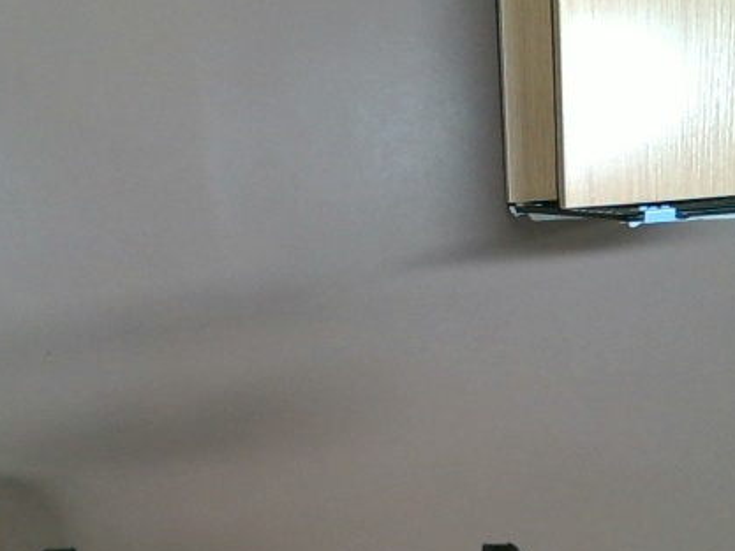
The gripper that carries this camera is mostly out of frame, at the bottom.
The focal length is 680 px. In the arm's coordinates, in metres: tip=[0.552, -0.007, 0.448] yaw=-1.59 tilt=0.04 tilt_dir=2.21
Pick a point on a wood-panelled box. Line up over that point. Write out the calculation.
Wood-panelled box: pixel (667, 43)
Where the gripper would land: (339, 288)
Error right in the picture ≈ 0.209 m
Error up in the picture ≈ 0.170 m
Picture right, in the arm's axes = (cos(yaw), sin(yaw)) = (cos(-1.59), sin(-1.59)) = (-0.019, -1.000)
Picture up, in the arm's axes = (-sin(yaw), cos(yaw)) = (1.000, -0.019)
Move = error right × picture right + error up × picture up = 0.209 × (-0.019, -1.000) + 0.170 × (1.000, -0.019) = (0.166, -0.212) m
Target = tip + move = (0.552, -0.007) + (0.166, -0.212) = (0.718, -0.219) m
Distance to move = √(0.166² + (-0.212)²) = 0.269 m
Already lined up (within 0.02 m)? 0.269 ≥ 0.02, so no
